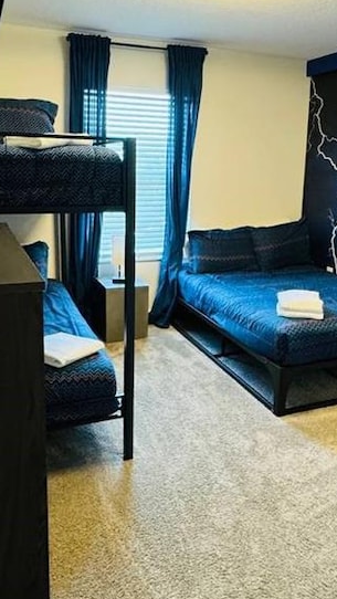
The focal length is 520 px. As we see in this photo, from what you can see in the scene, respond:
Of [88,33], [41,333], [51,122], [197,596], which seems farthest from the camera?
[88,33]

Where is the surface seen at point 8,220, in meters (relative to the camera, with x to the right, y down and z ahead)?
(-1.22, -0.62, 4.02)

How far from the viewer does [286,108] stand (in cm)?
473

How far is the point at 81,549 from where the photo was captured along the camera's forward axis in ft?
6.70

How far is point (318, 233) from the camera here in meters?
4.83

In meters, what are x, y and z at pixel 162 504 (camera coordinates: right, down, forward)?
(-0.02, 0.88, 2.30)

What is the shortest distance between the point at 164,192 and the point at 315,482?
2.77 metres

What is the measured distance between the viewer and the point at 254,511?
2.25m

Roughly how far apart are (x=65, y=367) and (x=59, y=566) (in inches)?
33.5

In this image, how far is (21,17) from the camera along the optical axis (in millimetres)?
3526

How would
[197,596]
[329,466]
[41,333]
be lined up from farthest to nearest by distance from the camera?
[329,466]
[197,596]
[41,333]

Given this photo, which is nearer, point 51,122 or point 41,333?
point 41,333

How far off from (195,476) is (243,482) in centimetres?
23

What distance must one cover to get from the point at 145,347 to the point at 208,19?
2424 millimetres

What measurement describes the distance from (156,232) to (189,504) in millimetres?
2694

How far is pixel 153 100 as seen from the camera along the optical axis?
13.9ft

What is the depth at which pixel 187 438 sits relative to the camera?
9.25 feet

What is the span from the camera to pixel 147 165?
4.34 metres

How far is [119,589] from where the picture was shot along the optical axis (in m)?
1.86

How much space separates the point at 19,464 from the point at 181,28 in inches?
141

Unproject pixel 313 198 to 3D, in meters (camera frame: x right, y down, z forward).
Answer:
(1.39, -0.98, 4.87)

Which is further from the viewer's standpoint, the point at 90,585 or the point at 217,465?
the point at 217,465

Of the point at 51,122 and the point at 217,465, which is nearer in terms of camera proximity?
the point at 217,465
